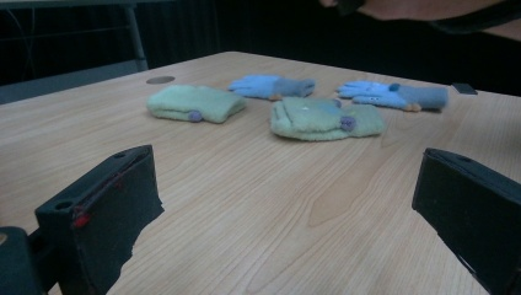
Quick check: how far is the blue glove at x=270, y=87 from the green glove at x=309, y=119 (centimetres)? approx 14.1 centimeters
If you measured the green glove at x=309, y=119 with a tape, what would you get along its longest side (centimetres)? Maybe 11.7 centimeters.
